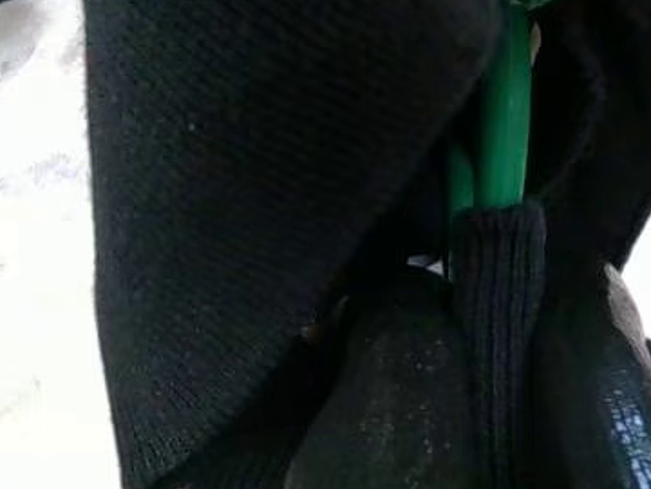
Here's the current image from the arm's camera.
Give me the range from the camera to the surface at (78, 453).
The surface at (78, 453) lies at roughly 86.4 cm from the camera.
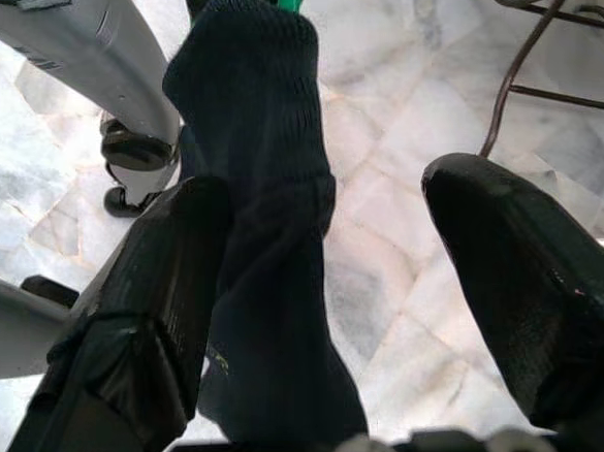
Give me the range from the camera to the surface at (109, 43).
The surface at (109, 43) lies at roughly 29.9 cm from the camera.
